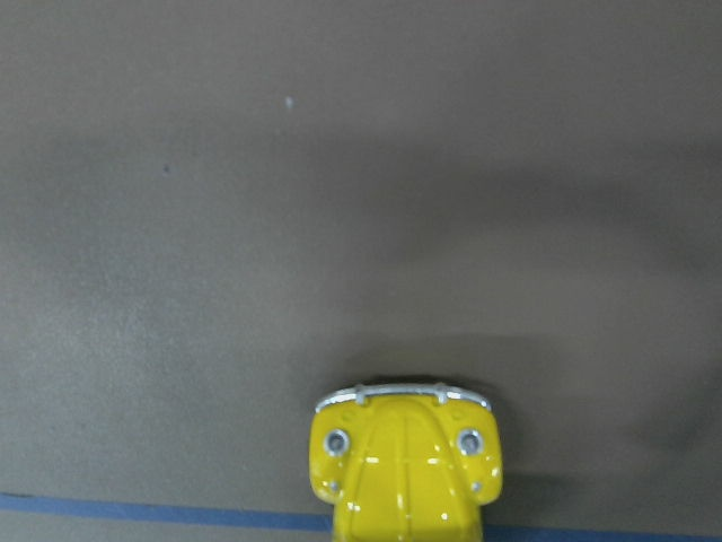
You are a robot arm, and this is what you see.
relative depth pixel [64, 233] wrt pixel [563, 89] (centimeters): 2.3
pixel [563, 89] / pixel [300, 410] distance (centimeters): 10.5
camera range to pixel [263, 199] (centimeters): 11.2
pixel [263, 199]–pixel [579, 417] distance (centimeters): 10.4
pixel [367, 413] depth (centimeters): 13.2
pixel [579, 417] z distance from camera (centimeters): 14.5
